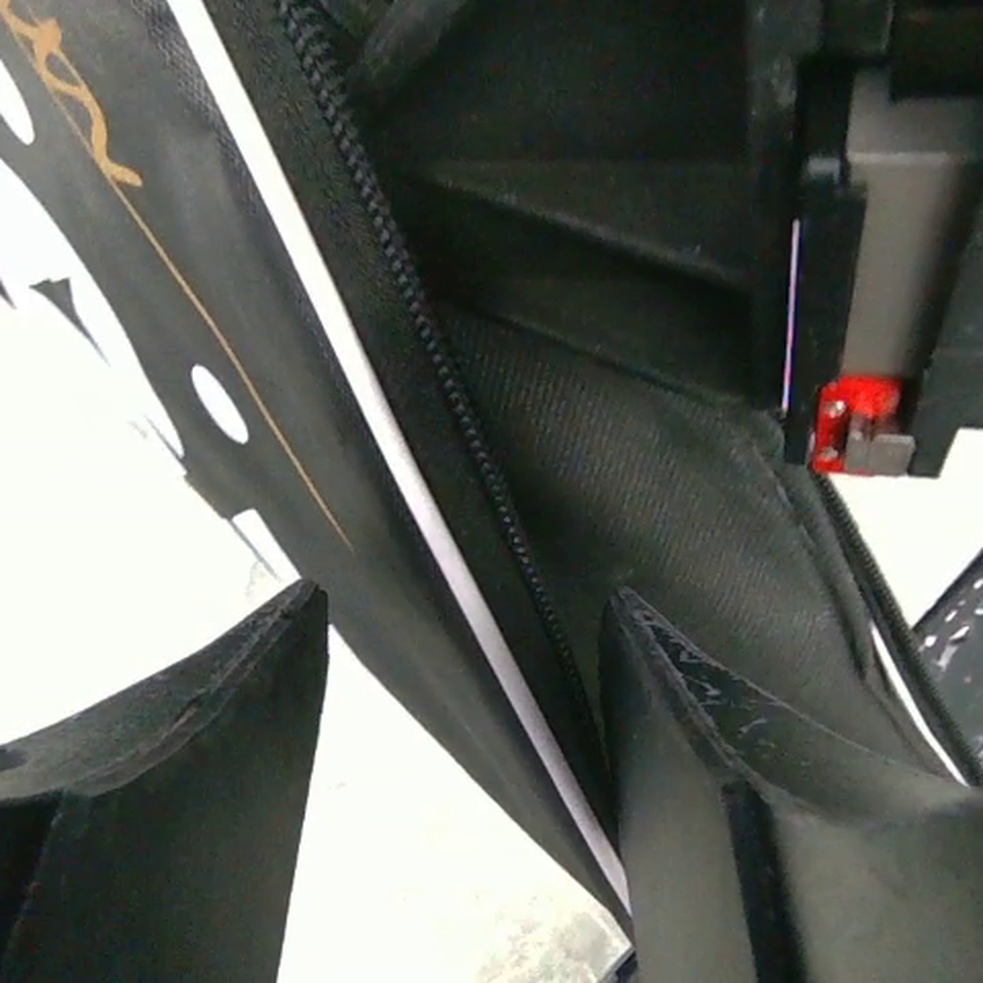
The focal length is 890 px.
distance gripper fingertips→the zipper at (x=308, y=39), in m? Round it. 0.09 metres
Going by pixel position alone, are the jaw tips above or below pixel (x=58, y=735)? above
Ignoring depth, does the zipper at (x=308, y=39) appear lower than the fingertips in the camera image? no
